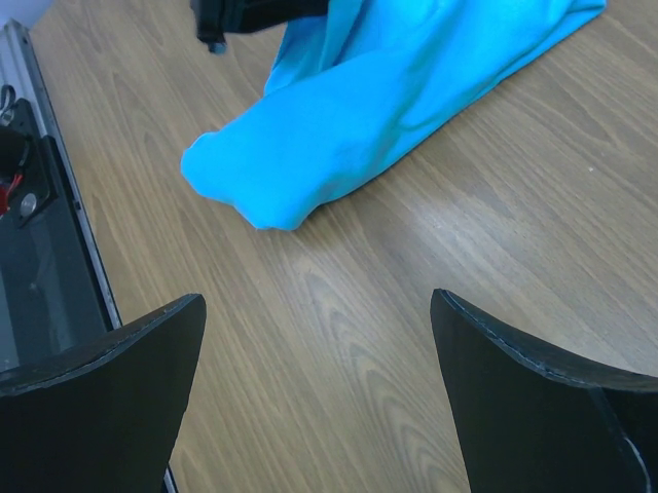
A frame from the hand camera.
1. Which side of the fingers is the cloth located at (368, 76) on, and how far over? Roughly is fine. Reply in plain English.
The TCP must translate sideways to align with the cloth, by 3cm to the right.
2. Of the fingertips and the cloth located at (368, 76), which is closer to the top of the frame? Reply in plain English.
The cloth located at (368, 76) is nearer the top of the frame than the fingertips.
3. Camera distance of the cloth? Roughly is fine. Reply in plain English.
Relative to the camera, the cloth sits at a depth of 25cm.
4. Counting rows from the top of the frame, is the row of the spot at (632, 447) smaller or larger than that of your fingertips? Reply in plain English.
The row number is larger for the spot at (632, 447).
